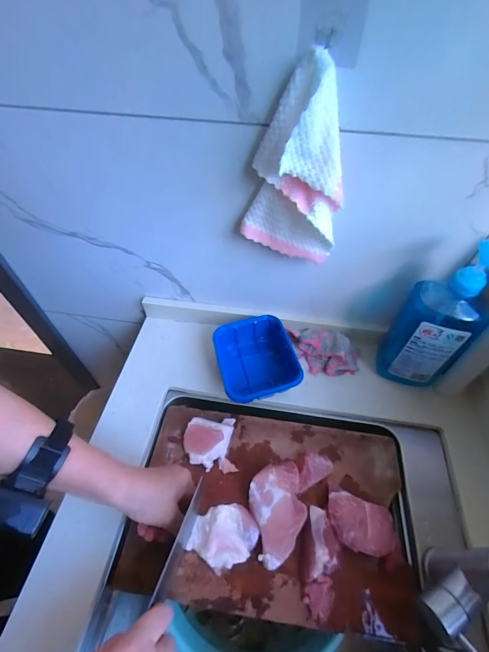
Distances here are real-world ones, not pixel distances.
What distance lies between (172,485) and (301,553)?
191 mm

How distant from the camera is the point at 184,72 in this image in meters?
0.32

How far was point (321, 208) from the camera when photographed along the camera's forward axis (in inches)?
14.42

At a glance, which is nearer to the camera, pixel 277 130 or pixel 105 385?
pixel 277 130

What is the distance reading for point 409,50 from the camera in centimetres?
31.4

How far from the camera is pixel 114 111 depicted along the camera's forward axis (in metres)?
0.36

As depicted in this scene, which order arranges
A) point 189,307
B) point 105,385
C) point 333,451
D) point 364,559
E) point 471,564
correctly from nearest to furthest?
point 471,564, point 364,559, point 333,451, point 189,307, point 105,385

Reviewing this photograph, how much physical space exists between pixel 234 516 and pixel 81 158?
0.54 meters

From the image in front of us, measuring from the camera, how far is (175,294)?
1.937 ft

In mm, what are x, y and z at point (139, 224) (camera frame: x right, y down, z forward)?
(-178, -173, 531)

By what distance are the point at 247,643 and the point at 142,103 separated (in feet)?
2.38

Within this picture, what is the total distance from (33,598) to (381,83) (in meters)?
0.70

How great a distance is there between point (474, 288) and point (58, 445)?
514 millimetres

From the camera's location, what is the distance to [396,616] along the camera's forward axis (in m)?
0.37

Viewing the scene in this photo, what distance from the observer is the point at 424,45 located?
0.32 metres

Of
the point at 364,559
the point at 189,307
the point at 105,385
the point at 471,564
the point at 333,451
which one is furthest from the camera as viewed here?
the point at 105,385

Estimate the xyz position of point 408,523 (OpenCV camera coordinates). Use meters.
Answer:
(0.222, 0.268, 0.424)

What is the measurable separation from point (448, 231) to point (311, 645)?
1.918 feet

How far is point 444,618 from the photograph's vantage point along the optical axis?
306 millimetres

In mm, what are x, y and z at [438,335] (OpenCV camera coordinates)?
(267, 13, 430)

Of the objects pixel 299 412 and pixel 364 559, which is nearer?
pixel 364 559

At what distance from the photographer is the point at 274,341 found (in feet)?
1.83
